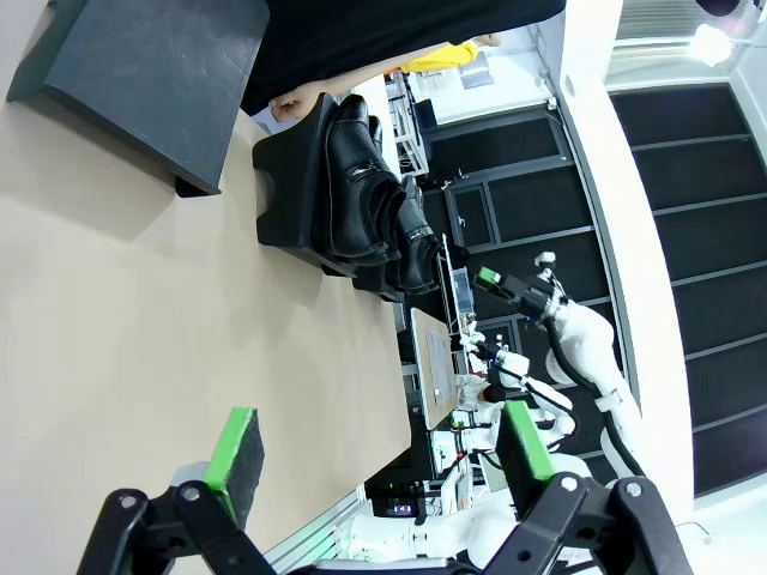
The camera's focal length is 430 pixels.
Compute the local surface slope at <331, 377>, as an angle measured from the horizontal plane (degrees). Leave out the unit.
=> 0
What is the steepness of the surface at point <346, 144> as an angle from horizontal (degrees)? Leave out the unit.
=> 66
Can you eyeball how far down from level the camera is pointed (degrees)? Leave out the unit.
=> 14
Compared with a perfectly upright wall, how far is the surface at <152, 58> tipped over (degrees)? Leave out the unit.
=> 77
